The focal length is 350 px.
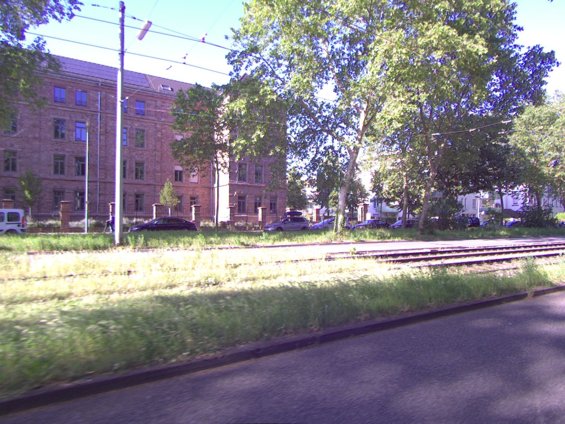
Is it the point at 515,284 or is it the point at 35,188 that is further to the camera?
the point at 35,188

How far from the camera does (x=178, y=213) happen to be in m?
44.3

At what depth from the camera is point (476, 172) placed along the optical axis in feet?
140

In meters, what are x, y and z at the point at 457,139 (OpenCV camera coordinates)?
(18.87, -7.56, 38.45)

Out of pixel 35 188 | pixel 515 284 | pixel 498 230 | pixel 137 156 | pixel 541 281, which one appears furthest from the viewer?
pixel 137 156

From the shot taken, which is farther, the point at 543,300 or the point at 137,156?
the point at 137,156

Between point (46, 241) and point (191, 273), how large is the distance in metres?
11.5

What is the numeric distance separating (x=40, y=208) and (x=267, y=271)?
3803 centimetres

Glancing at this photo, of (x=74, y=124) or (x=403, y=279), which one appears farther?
(x=74, y=124)

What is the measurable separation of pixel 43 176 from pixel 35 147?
2.99m

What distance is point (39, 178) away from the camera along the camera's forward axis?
104 ft

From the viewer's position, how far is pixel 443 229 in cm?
3100

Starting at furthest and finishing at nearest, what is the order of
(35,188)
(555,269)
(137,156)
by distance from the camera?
1. (137,156)
2. (35,188)
3. (555,269)

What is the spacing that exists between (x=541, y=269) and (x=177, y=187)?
41.2 meters

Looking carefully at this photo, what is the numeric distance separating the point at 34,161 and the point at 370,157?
3548cm

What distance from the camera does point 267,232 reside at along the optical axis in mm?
22285

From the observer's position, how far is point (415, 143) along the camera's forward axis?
37269mm

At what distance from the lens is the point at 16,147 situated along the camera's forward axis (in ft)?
115

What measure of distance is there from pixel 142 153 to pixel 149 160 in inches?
44.3

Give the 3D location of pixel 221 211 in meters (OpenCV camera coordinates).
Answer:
(-7.79, -0.02, 43.61)

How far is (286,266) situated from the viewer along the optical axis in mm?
8824

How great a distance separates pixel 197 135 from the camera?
26.2 m

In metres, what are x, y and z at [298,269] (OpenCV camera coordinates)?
(0.39, 1.38, 8.77)
